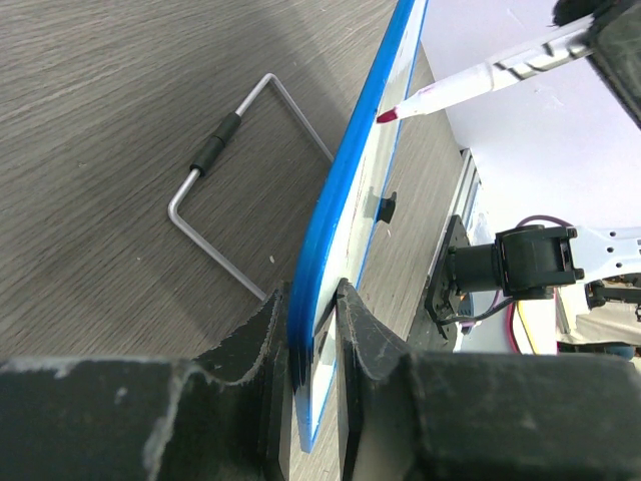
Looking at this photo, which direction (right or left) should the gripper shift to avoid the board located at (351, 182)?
left
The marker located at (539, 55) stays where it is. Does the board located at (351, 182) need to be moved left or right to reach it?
right
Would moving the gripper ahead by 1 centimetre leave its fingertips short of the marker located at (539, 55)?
yes
